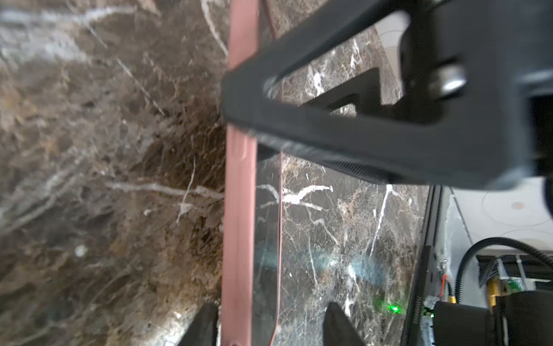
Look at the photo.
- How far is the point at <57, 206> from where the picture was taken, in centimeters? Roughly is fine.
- 9 cm
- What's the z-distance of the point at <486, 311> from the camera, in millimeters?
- 274 mm
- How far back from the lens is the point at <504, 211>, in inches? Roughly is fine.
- 20 in
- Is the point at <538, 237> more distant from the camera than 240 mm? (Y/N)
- Y
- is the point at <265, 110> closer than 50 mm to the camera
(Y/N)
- N
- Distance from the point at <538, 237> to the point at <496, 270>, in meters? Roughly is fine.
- 0.10 m
